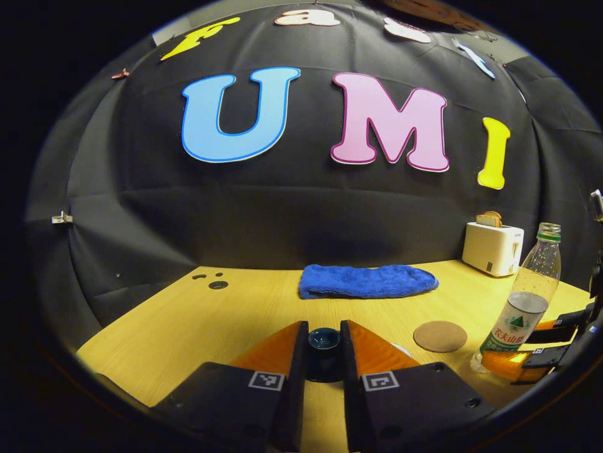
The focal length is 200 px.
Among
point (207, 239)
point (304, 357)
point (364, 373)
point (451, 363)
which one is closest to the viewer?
point (364, 373)

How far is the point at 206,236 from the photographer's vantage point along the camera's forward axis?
0.57 m

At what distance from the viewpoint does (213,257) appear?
61.0cm

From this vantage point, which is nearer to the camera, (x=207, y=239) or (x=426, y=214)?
(x=426, y=214)

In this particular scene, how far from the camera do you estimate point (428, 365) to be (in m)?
0.06

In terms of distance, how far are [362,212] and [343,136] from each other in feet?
0.76

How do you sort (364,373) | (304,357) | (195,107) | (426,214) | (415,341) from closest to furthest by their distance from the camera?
(364,373) → (304,357) → (415,341) → (195,107) → (426,214)

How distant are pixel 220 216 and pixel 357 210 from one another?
374mm

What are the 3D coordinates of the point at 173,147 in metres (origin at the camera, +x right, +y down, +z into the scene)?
(-0.355, -0.241, 0.432)

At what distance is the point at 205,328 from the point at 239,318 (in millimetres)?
76

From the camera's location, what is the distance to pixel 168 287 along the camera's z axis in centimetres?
45.7

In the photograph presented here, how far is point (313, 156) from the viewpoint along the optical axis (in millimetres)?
472

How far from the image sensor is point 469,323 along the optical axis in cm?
23.4

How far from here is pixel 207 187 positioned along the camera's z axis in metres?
0.49

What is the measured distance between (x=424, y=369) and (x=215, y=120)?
1.915 feet

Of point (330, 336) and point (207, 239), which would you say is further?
point (207, 239)

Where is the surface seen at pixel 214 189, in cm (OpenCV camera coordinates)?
(-23.3, -11.0, 49.9)

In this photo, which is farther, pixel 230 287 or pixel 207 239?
pixel 207 239

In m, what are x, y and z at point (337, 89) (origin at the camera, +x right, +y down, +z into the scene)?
(0.079, -0.402, 0.405)

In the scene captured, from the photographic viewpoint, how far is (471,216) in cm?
49.4

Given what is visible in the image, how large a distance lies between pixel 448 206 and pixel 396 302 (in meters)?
0.37

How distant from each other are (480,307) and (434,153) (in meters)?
0.46

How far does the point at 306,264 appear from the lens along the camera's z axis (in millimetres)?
603
